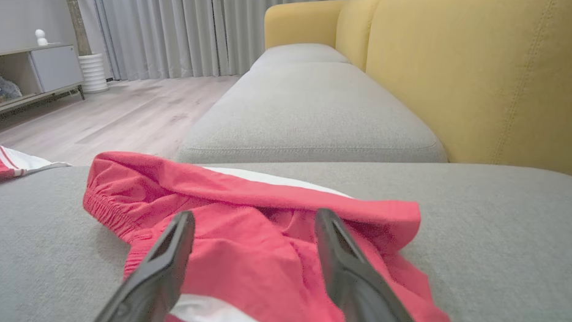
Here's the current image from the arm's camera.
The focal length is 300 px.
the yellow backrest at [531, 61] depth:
49.1 centimeters
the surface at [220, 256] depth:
15.9 centimeters
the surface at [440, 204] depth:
32.0 centimeters
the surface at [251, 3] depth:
334.7 centimeters
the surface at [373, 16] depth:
147.8 centimeters
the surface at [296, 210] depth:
21.8 centimeters
